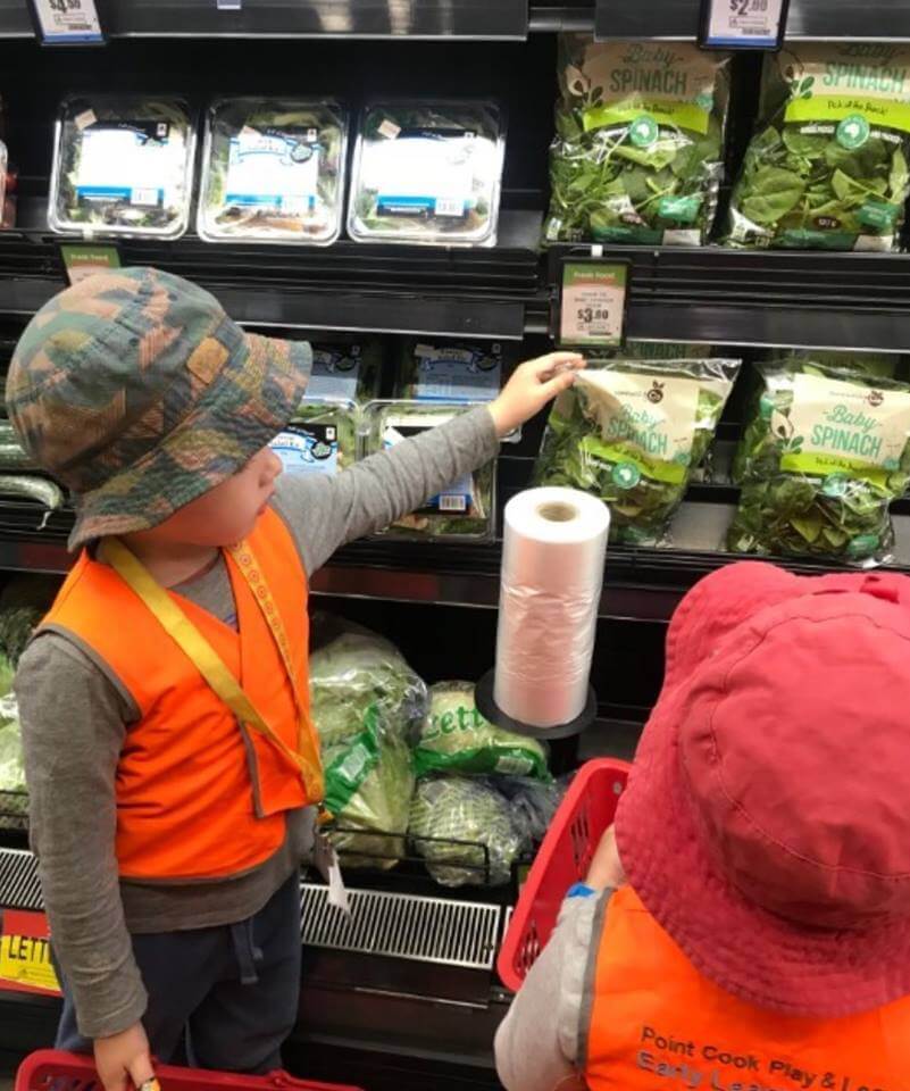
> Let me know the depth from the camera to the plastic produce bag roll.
145 cm
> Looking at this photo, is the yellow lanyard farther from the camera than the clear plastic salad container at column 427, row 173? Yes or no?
no
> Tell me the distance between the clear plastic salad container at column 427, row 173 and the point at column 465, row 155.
5 cm
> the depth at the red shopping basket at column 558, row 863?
150 cm
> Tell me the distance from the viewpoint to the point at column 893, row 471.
155 cm
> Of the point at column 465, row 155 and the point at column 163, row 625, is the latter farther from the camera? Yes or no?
no
